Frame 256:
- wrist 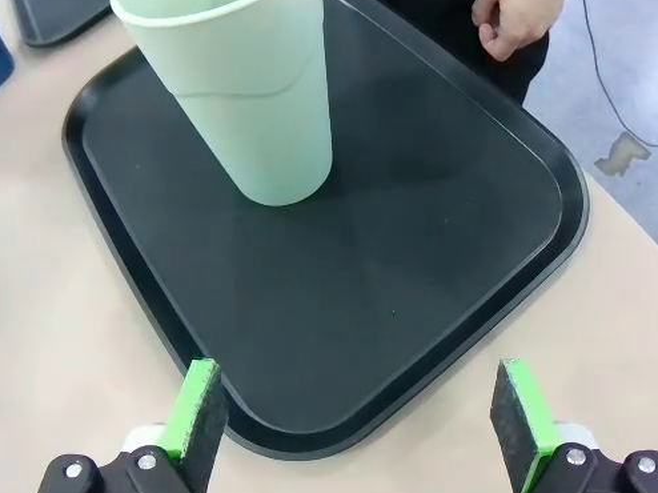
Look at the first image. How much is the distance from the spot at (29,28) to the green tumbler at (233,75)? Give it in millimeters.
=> 424
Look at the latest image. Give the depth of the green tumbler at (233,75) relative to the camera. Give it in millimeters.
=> 183
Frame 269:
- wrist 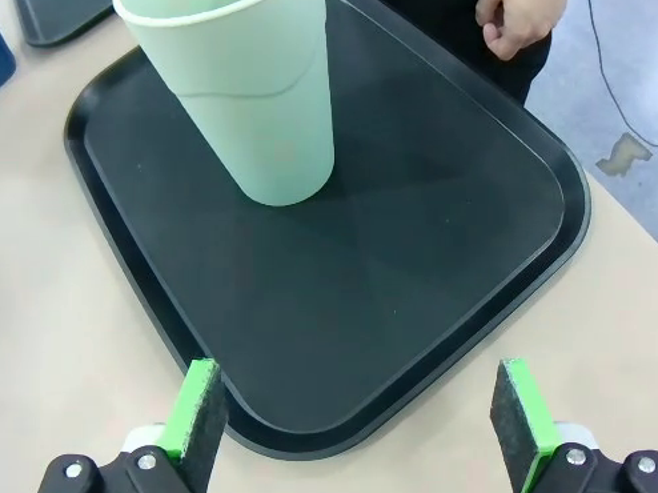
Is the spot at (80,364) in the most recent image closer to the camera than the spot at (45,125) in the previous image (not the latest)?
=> Yes
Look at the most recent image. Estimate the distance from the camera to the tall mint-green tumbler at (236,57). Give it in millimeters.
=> 172
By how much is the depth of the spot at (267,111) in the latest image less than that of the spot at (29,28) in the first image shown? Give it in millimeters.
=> 216
